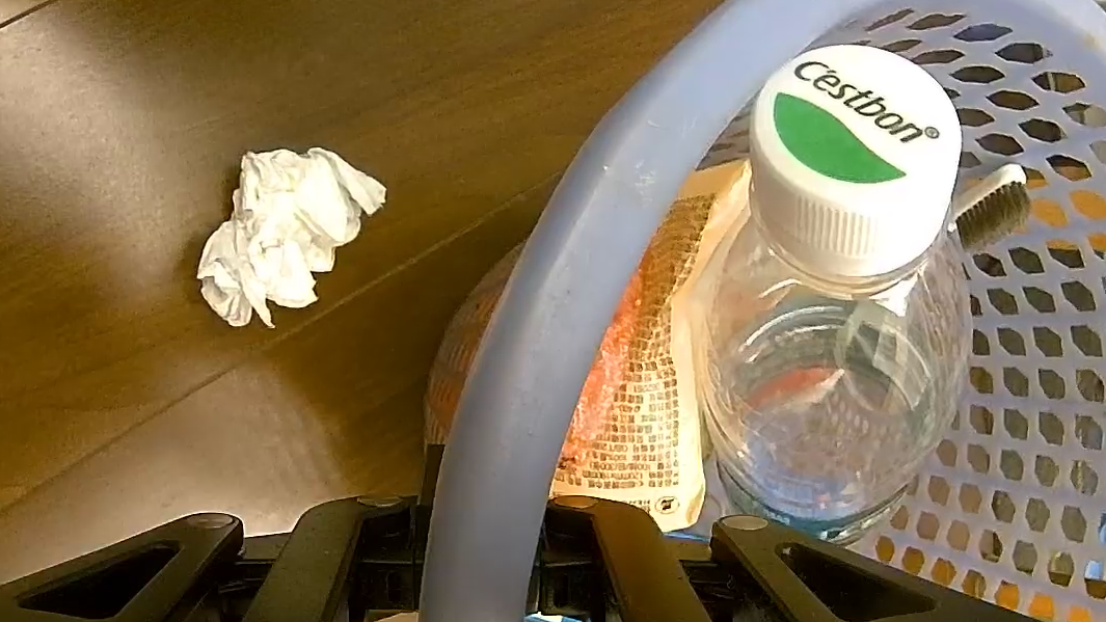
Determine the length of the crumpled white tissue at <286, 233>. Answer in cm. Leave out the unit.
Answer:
6.4
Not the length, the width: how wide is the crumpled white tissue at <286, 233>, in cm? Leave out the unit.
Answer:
4.0
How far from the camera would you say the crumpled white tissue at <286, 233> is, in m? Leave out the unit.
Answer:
0.244
